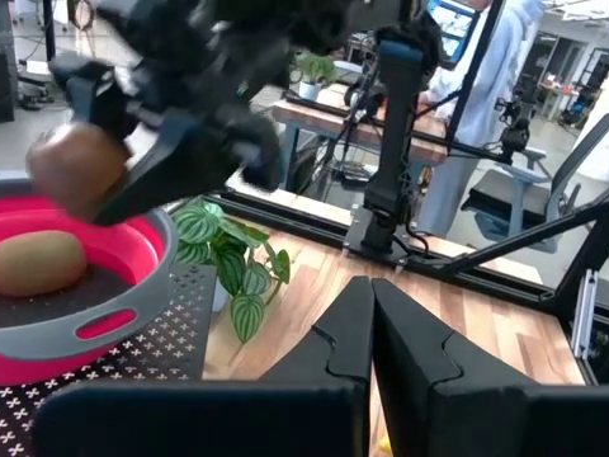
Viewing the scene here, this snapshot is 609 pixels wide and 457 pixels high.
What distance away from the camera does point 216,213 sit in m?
0.548

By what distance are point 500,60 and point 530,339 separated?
136.4 cm

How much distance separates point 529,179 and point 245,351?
1.903 metres

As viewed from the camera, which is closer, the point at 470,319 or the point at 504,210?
the point at 470,319

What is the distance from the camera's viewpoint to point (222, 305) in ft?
1.865

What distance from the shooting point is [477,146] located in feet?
5.902

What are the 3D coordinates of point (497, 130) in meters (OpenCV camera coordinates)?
(0.875, -0.445, 1.798)

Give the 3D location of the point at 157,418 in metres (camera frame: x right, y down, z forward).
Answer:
(-0.012, 0.016, 0.036)

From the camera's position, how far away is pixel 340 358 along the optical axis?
6.5cm

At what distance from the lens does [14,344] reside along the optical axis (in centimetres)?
22.2

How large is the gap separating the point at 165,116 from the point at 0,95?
3624 mm

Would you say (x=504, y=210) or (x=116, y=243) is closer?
(x=116, y=243)

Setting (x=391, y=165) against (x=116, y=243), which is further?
(x=391, y=165)

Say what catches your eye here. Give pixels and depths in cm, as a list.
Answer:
- fruit (75, 170): 23.7 cm

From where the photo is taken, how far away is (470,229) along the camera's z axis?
2.285 metres

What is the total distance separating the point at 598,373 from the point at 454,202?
1299 mm

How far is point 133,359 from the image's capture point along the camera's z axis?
32.3cm

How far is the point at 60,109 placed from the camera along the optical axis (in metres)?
3.590
